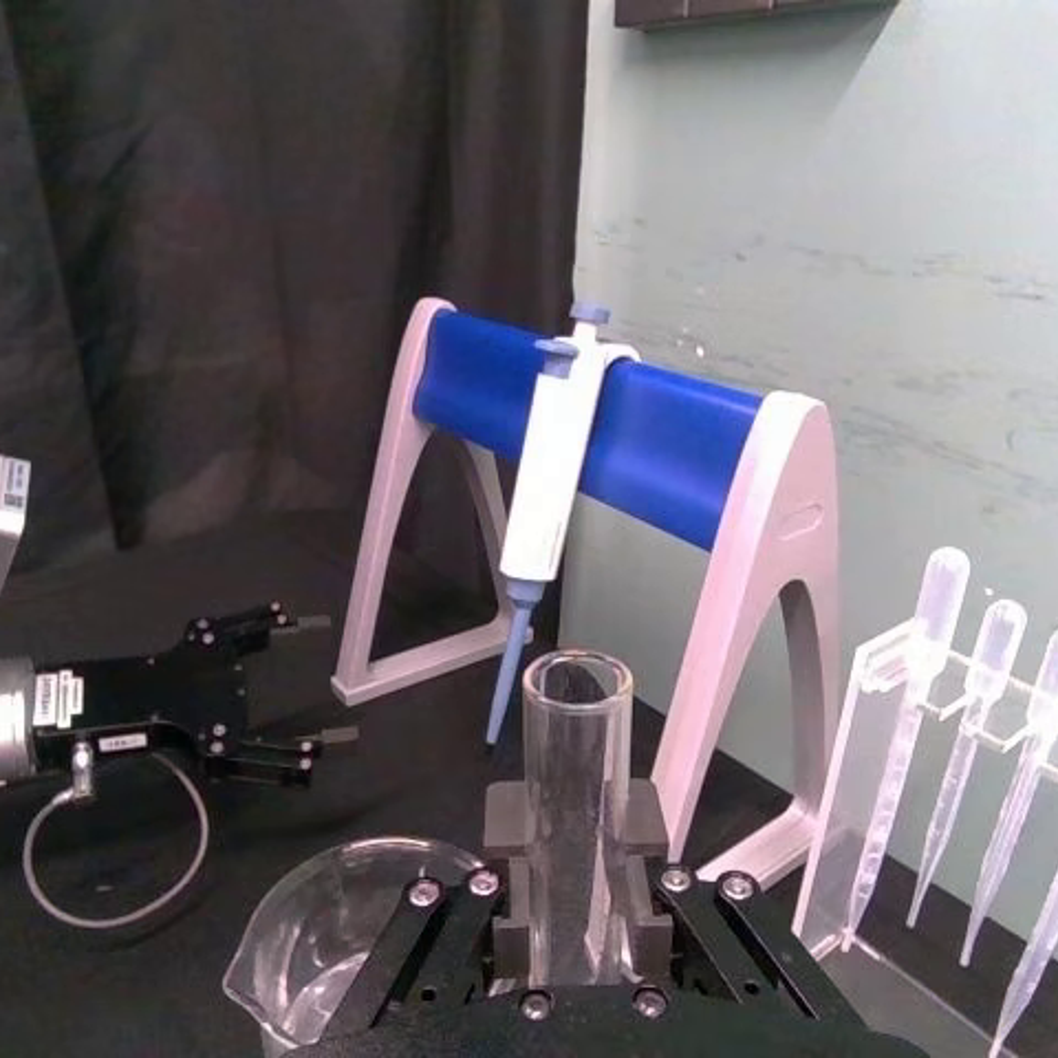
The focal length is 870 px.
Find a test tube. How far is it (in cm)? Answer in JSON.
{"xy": [578, 693], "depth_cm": 14.1}
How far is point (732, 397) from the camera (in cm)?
37.4
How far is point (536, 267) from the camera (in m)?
0.902
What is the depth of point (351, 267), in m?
0.856
